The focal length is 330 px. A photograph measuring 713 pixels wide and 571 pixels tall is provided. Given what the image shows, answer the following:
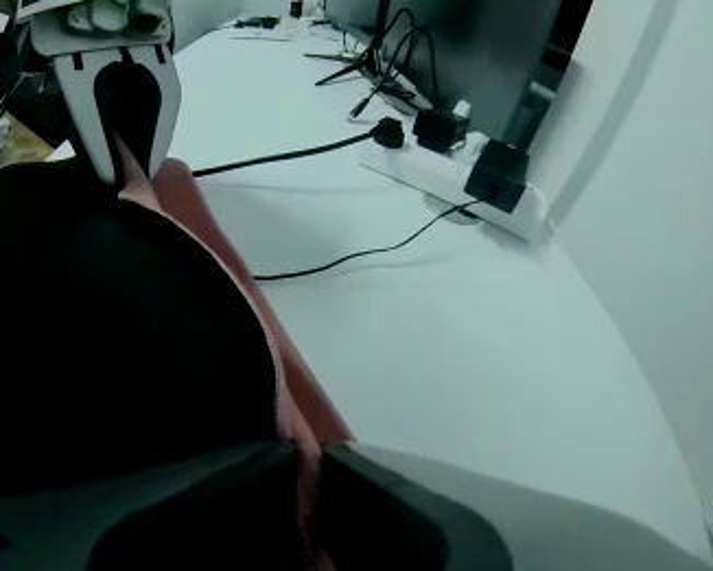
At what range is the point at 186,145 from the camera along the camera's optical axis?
1.139 ft

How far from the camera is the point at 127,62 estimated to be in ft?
0.572

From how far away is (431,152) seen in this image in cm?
37.1

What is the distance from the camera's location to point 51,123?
0.398 metres

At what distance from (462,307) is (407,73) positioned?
0.651 meters

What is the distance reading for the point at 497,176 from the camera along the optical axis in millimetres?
278

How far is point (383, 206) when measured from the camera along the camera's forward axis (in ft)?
1.074

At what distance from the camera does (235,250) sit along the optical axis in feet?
0.790

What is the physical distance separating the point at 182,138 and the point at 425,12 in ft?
1.834

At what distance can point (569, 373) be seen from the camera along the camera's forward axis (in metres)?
0.230

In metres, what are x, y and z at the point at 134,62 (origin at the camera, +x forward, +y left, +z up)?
(0.175, 0.152, 0.160)

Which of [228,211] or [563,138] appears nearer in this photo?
[228,211]

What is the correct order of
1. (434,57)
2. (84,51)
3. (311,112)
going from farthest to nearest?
(434,57)
(311,112)
(84,51)

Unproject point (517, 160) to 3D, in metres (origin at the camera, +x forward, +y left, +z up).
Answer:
(0.302, -0.159, 0.121)

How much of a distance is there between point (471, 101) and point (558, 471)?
0.499m

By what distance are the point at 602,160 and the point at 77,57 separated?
1.743 ft

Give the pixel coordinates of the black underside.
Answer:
(108, 324)

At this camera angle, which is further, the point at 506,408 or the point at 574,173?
the point at 574,173
